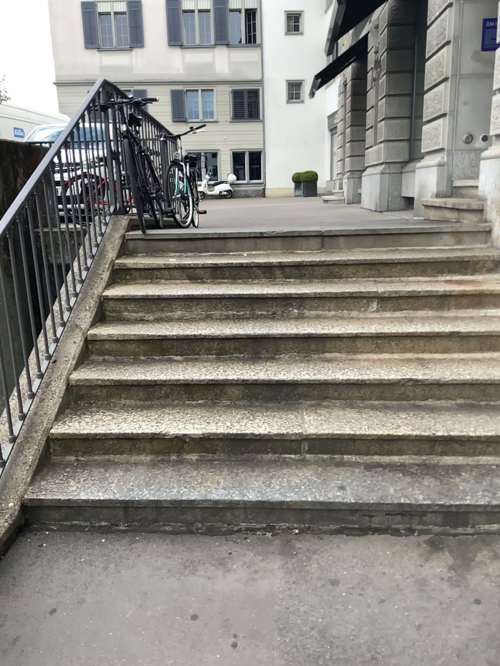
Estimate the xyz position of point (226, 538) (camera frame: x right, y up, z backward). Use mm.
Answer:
(-101, -965, -2504)

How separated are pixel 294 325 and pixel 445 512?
140 centimetres

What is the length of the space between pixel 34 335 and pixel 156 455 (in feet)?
3.17

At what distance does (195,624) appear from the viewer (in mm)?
2014

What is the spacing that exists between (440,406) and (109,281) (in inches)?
94.9

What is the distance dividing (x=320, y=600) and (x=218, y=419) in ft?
3.53

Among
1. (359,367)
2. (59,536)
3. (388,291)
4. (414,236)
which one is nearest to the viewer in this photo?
(59,536)

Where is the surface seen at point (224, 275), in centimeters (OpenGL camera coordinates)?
(-18, 35, -393)

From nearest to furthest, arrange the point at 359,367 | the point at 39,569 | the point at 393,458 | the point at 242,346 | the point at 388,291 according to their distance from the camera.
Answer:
the point at 39,569 < the point at 393,458 < the point at 359,367 < the point at 242,346 < the point at 388,291

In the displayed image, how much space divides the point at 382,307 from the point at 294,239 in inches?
36.3

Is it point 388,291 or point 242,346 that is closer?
point 242,346

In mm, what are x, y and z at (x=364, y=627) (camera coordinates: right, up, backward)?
(413, -1076, -1972)

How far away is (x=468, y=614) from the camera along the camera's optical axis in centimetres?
202

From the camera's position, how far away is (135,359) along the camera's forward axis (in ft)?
10.8

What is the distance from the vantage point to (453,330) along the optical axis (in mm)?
3293

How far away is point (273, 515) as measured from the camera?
2547mm

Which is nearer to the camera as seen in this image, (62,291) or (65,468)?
(65,468)

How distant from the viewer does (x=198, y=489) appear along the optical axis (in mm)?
2584

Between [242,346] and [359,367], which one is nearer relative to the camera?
[359,367]

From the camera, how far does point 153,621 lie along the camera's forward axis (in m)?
2.03

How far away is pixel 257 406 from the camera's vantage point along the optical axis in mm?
2994

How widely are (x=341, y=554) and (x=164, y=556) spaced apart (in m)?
0.76

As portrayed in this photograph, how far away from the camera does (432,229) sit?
4.04 meters
